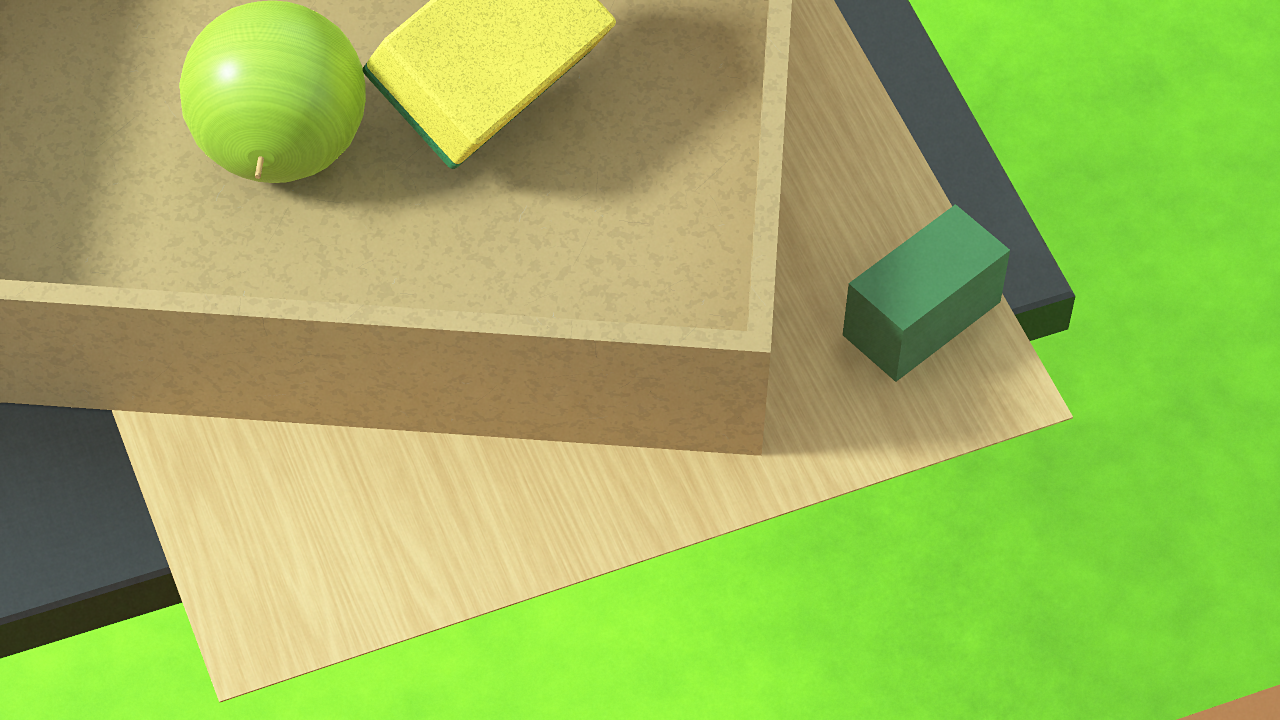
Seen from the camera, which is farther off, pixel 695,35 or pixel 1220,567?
Pixel 1220,567
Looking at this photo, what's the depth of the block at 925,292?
1.34 m
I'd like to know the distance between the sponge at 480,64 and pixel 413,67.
0.03 m
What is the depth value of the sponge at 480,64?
1.37 m
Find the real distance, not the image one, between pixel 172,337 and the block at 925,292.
0.31 m
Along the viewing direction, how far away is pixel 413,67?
1.36 m
